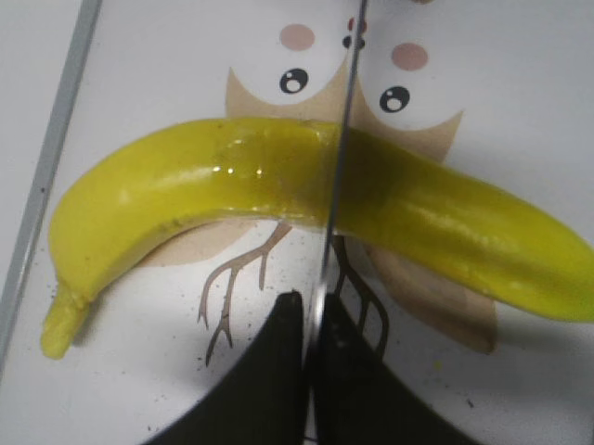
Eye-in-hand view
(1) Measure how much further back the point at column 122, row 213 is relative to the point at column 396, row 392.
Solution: about 6.2 cm
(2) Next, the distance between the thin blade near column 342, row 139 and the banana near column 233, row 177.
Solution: about 3.4 cm
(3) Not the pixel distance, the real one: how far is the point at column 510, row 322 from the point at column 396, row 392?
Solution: about 9.7 cm
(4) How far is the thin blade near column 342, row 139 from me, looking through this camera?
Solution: about 13.2 cm
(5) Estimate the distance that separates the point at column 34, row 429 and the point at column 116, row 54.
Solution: about 14.0 cm
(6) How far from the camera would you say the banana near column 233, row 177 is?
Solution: about 13.3 cm
